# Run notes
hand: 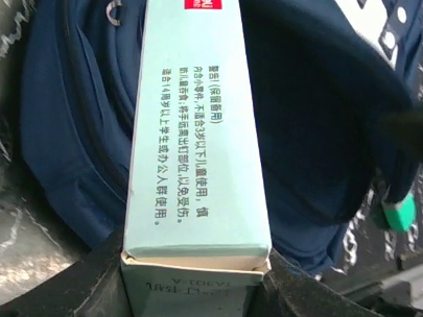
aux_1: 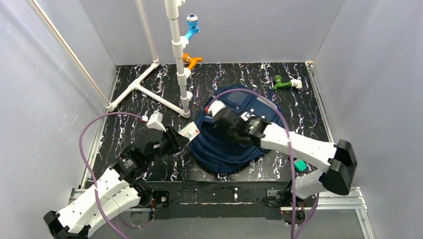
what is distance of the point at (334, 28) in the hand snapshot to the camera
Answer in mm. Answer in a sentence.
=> The scene depth at the point at (334, 28) in the hand snapshot is 254 mm.
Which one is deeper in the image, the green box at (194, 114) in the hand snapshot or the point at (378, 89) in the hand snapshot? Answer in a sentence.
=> Between the point at (378, 89) in the hand snapshot and the green box at (194, 114) in the hand snapshot, the greater distance from the camera belongs to the point at (378, 89) in the hand snapshot.
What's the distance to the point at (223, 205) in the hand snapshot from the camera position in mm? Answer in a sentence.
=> The distance from the camera to the point at (223, 205) in the hand snapshot is 110 mm.
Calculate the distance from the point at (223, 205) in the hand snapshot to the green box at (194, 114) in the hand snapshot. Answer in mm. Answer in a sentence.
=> As the crow flies, the point at (223, 205) in the hand snapshot to the green box at (194, 114) in the hand snapshot is 30 mm.
